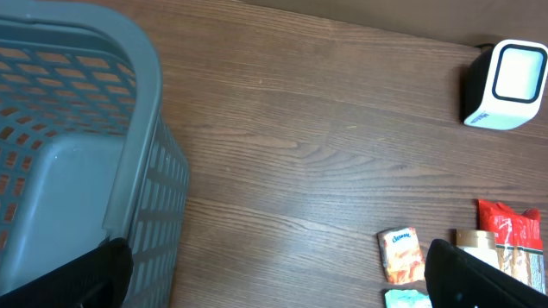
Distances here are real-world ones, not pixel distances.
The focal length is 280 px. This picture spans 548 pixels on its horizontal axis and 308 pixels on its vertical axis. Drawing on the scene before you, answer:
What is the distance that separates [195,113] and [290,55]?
0.661 ft

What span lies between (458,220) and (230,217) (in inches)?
14.49

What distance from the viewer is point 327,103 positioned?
1.621 ft

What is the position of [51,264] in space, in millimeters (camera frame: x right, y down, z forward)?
(-315, 156, 392)

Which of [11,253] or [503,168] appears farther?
[503,168]

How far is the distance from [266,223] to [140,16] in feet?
1.470

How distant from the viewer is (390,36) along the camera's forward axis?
530 millimetres

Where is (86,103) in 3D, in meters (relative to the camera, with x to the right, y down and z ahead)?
(-0.215, -0.058, 0.320)

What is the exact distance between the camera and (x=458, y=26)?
49.9cm

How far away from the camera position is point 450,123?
490 millimetres

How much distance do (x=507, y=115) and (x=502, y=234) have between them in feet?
0.606

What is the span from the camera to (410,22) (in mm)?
517

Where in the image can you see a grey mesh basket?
[145,112]

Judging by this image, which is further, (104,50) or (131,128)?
(104,50)

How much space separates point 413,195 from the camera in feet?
1.502

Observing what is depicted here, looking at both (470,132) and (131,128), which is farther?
(470,132)

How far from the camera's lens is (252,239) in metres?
0.436

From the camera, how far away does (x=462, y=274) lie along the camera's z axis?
0.236 feet
